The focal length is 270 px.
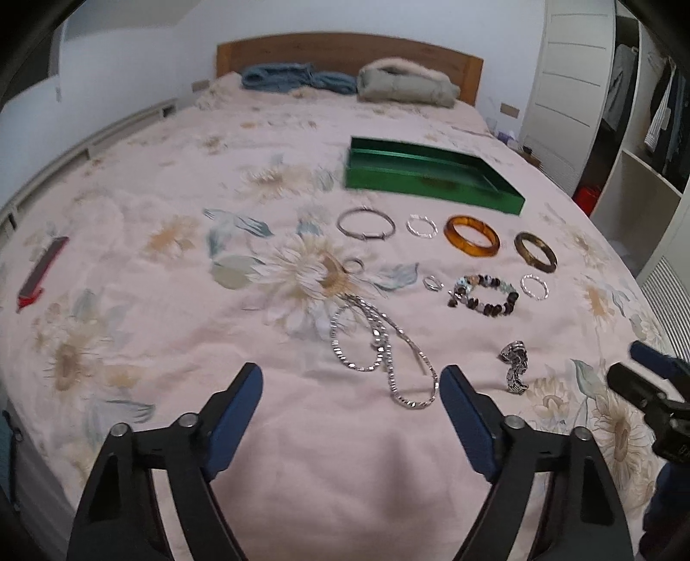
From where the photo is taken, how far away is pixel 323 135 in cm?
57.3

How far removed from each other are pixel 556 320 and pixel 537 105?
81.13 inches

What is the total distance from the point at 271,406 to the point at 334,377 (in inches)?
1.90

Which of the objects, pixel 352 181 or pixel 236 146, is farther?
pixel 236 146

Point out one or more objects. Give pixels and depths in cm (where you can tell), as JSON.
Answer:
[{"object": "silver chain necklace", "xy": [380, 349]}, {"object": "silver bangle", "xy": [366, 223]}, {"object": "empty green tray", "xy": [431, 182], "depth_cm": 35.3}, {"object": "amber bangle", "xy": [471, 237]}, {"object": "beaded bracelet", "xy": [485, 296]}, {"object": "dark bangle", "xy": [535, 250]}]

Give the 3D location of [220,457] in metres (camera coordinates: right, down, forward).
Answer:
(-0.040, 0.050, 0.063)

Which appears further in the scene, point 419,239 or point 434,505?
point 419,239

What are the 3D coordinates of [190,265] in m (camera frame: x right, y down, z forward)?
(-0.161, -0.029, 0.232)

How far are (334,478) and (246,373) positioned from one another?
0.092 m

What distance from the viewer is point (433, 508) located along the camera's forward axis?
119 mm

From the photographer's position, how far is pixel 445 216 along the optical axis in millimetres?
341

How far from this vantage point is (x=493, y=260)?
287 mm

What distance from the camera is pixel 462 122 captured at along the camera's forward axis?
3.441 ft

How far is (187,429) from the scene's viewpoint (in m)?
0.062

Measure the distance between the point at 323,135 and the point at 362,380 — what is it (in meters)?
0.605

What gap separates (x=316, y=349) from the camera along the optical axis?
0.627 ft

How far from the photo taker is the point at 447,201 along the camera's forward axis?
1.226 ft

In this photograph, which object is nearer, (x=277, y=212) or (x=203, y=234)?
(x=203, y=234)
